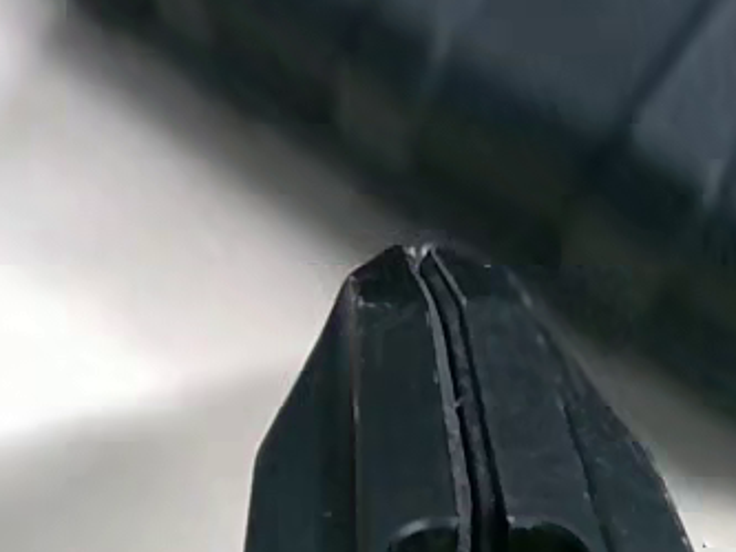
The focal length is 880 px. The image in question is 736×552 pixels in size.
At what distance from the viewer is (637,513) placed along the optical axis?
62 millimetres

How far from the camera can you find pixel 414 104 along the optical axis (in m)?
0.157

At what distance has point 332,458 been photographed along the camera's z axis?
66mm

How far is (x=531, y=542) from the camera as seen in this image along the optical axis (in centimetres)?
6.0

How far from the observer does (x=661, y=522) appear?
6.2 centimetres

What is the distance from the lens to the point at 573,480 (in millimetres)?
62

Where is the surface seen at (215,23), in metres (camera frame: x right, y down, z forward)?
(-0.032, -0.053, 0.178)

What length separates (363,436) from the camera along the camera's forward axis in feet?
0.211

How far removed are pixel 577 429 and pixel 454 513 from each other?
13 millimetres

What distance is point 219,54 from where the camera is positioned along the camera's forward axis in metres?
0.183

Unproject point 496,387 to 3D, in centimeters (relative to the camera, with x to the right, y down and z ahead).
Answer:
(1.0, 0.9, 6.9)

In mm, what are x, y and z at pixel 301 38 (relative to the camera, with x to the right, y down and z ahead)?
(-13, -46, 166)

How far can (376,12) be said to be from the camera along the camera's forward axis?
0.532 ft
